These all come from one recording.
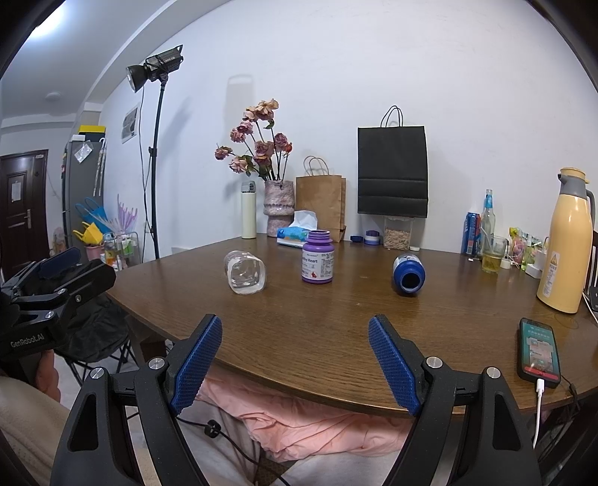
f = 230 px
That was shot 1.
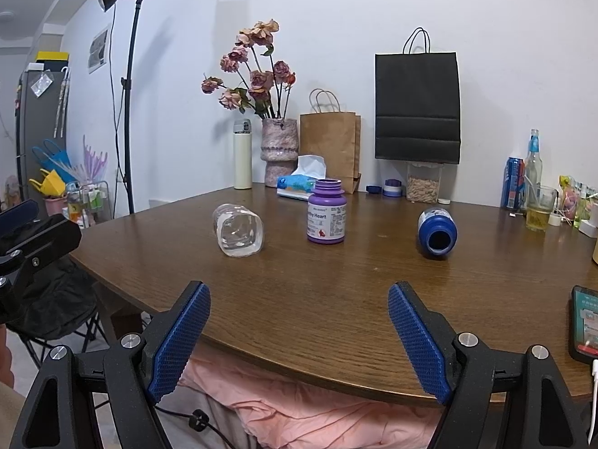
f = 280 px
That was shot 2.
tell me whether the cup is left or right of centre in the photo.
right
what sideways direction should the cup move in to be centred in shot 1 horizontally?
left
